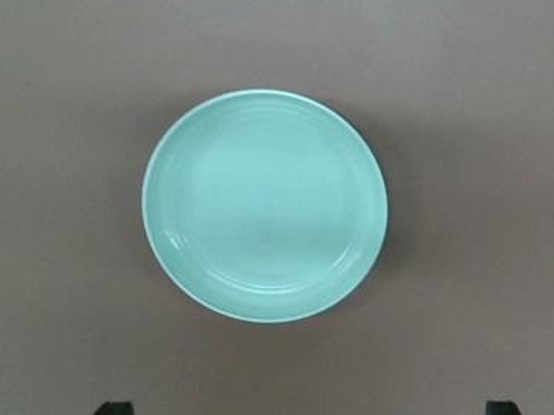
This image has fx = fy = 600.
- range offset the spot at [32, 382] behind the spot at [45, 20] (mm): 100
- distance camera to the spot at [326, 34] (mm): 465
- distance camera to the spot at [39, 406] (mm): 590
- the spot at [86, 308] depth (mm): 555
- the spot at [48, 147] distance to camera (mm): 513
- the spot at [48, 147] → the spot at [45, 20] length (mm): 102
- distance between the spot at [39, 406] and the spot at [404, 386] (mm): 344
